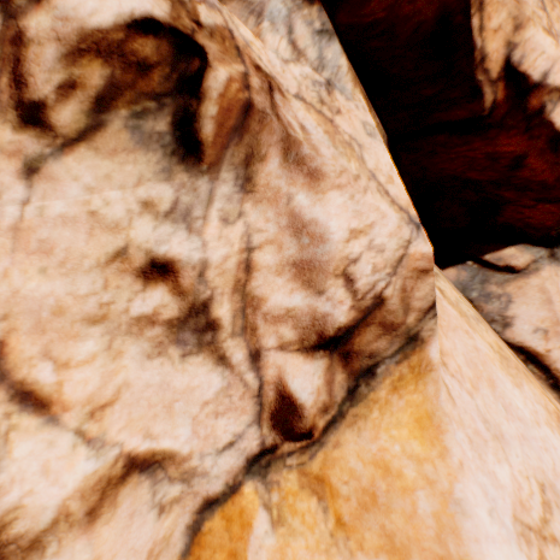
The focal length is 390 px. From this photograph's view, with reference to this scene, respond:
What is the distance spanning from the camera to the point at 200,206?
433 centimetres

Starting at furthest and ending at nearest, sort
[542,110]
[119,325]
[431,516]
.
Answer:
[542,110], [431,516], [119,325]

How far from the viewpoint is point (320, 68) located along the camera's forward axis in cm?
540

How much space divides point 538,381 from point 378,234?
260 inches

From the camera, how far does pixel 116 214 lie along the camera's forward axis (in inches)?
159

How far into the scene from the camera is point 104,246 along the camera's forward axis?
4.08 metres

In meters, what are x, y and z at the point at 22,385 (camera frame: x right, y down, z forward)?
(-2.57, 1.03, 3.85)

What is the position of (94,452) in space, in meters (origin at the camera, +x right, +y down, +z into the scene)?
(-1.95, 1.78, 4.16)

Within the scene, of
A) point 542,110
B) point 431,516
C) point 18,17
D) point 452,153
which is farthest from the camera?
point 452,153

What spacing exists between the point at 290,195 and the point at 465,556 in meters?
4.43

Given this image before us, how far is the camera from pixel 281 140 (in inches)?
173

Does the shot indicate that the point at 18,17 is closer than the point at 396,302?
Yes

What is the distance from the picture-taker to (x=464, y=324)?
278 inches

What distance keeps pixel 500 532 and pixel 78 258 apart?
562 cm

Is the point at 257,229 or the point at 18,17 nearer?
the point at 18,17

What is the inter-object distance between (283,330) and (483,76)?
204 inches

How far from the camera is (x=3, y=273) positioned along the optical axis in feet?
12.2

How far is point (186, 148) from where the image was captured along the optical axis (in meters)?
4.03

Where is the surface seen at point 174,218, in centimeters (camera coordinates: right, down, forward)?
(-121, -71, 426)

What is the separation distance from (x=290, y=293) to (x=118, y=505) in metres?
3.02

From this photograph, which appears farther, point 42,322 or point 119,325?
point 119,325

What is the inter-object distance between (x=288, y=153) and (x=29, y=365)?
359 centimetres

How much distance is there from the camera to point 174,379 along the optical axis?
185 inches
